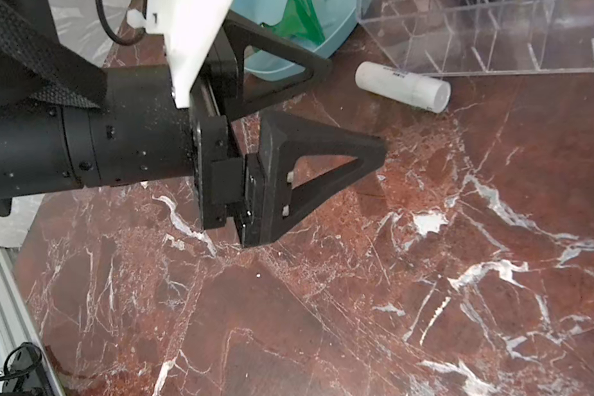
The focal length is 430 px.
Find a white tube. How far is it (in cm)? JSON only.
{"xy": [416, 90], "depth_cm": 28.2}
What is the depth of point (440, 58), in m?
0.291
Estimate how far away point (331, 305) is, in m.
0.302
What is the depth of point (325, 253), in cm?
31.5
